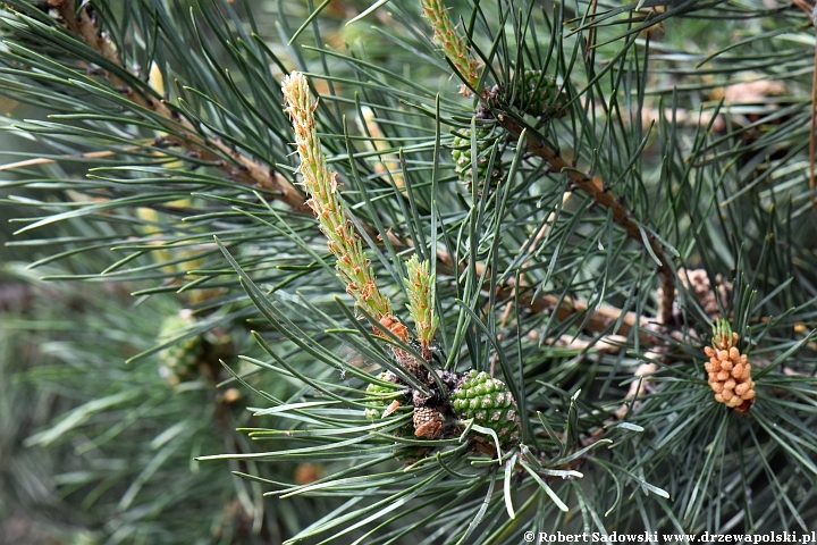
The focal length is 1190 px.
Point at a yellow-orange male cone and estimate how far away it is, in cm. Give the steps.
Pixel: (729, 369)
Edges: (716, 320), (741, 412)
Size in pixels = sqrt((741 - 716)^2 + (412 - 320)^2) = 95 px
True size: about 3.2 cm
Depth = focal length * true size / size in pixels = 1190 * 3.2 / 95 = 40.1 cm
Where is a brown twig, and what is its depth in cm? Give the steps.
Pixel: (601, 200)
Edges: (499, 111), (674, 291)
Size in pixels = sqrt((674 - 499)^2 + (291 - 111)^2) = 251 px
True size: about 8.7 cm
Depth = focal length * true size / size in pixels = 1190 * 8.7 / 251 = 41.2 cm
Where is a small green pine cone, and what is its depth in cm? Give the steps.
Pixel: (487, 405)
Edges: (461, 382), (518, 434)
Size in pixels = sqrt((518 - 461)^2 + (434 - 382)^2) = 77 px
True size: about 2.3 cm
Depth = focal length * true size / size in pixels = 1190 * 2.3 / 77 = 35.5 cm
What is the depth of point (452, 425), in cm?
35.8
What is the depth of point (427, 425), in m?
0.347
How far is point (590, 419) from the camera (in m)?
0.413
